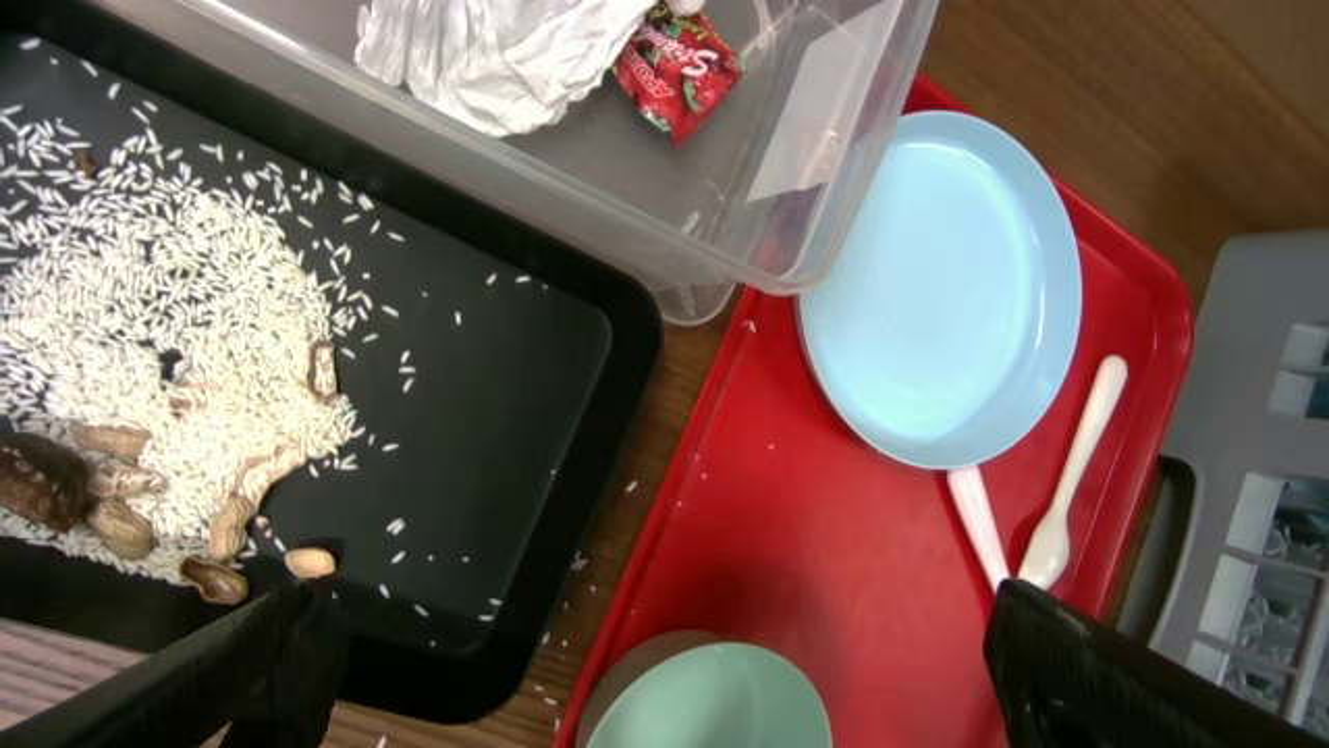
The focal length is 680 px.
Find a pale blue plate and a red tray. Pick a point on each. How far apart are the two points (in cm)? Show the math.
Pale blue plate: at (939, 318), depth: about 36.9 cm
Red tray: at (804, 557), depth: about 34.7 cm
Gap across the image: about 14.8 cm
Depth gap = 36.9 - 34.7 = 2.2 cm
Distance = sqrt(gap across the image^2 + depth gap^2) = sqrt(14.8^2 + 2.2^2) = 15.0 cm
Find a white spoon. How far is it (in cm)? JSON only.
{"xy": [1049, 547], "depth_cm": 39.5}
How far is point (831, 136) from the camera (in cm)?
25.5
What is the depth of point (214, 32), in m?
0.189
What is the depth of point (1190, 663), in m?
0.381
